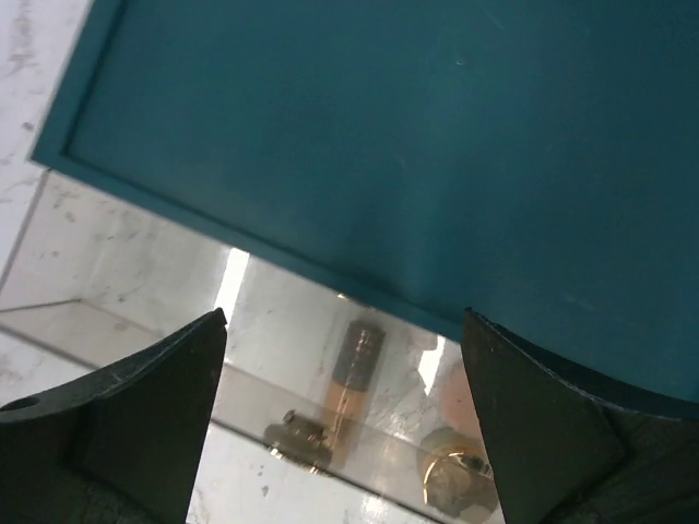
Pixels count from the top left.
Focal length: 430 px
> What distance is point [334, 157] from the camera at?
7.4in or so.
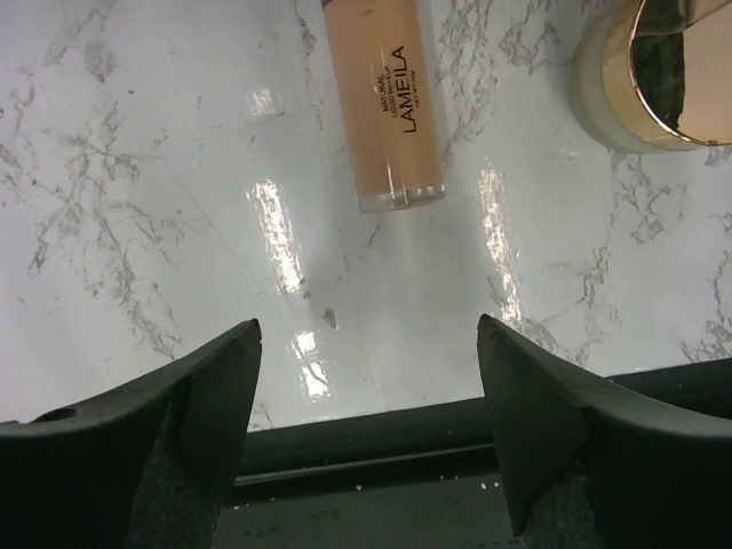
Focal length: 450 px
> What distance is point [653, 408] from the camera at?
3.1in or so.
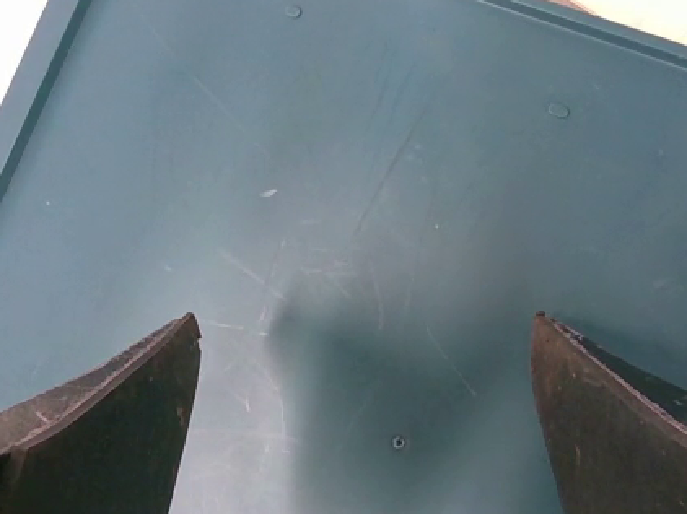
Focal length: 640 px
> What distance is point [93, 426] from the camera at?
3.8in or so.
